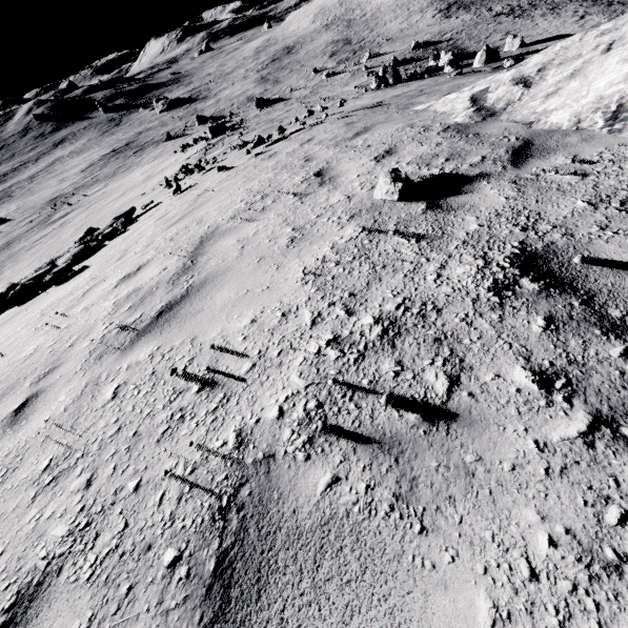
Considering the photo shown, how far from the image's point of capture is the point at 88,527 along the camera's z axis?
5.45 feet

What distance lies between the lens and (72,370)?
3.08m

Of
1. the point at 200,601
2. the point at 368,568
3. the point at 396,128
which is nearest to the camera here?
the point at 368,568

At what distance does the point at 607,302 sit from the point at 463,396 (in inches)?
36.4

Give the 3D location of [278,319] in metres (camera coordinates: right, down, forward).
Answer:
(-0.27, 0.04, 2.47)

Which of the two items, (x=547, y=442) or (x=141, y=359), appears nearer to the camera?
(x=547, y=442)

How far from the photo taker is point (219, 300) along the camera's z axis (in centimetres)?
306

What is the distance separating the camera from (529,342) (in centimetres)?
166

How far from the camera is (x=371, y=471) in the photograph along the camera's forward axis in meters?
1.38

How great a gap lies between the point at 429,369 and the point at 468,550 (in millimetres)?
767

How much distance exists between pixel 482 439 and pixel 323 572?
0.77 metres

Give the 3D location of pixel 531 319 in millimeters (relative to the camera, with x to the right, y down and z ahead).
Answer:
(1123, 25, 1770)

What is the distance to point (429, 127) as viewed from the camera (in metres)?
5.55

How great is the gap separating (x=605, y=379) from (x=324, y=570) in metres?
1.33

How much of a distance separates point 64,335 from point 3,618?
10.1 feet

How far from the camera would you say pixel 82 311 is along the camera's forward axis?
4.30 m

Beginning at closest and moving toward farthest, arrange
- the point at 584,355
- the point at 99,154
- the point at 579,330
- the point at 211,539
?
the point at 211,539 → the point at 584,355 → the point at 579,330 → the point at 99,154

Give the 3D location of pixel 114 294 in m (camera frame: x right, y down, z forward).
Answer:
(-2.64, -0.27, 4.37)

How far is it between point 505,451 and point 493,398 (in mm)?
247

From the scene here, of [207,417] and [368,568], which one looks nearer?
[368,568]

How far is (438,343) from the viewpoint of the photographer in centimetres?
182

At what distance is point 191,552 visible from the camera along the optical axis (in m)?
1.38

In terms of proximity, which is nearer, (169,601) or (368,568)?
(368,568)
